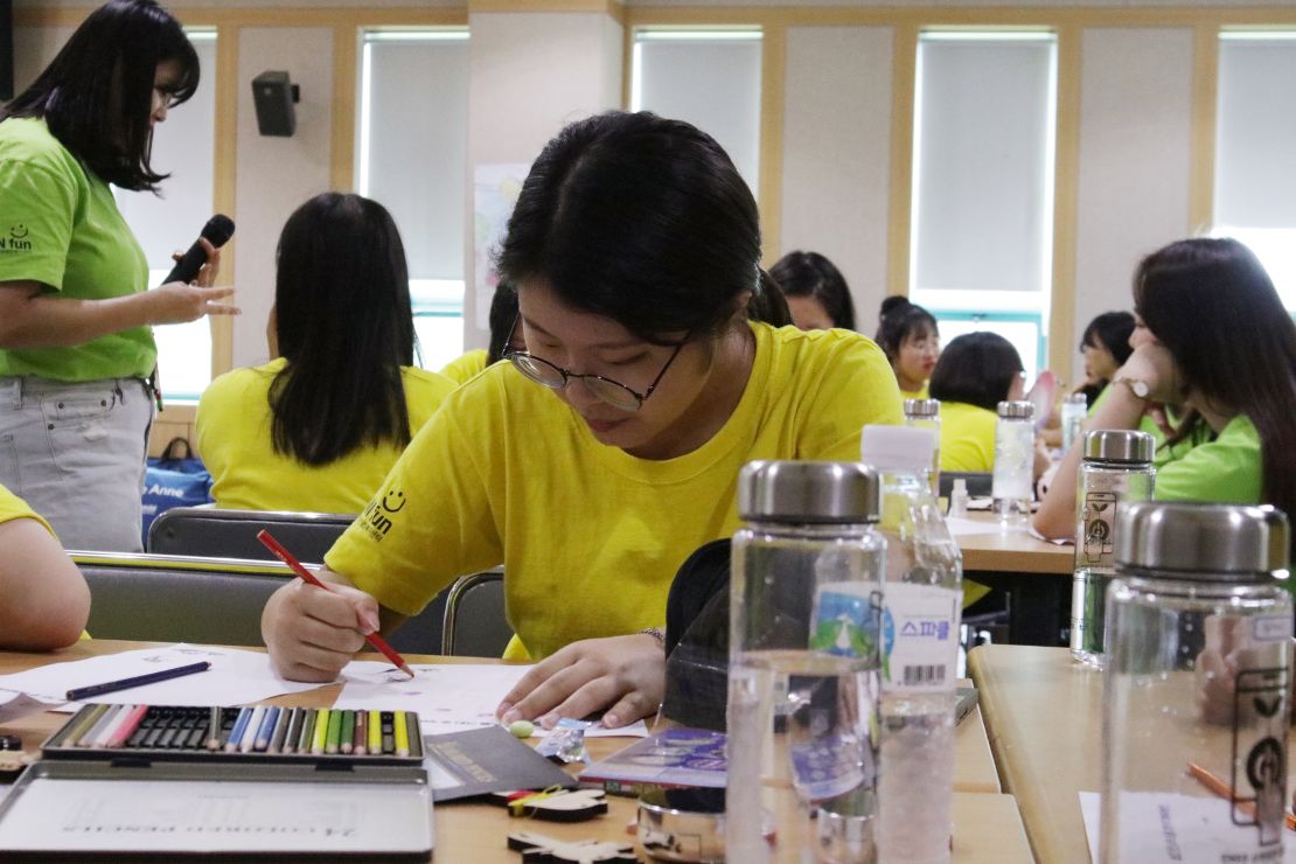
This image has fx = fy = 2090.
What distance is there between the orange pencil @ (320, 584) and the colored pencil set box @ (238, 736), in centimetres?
approximately 32.3 centimetres
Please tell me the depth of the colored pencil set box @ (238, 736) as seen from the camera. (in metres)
approximately 1.171 metres
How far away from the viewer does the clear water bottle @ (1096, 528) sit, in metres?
approximately 1.600 metres
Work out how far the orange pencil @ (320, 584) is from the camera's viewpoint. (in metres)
approximately 1.488 metres
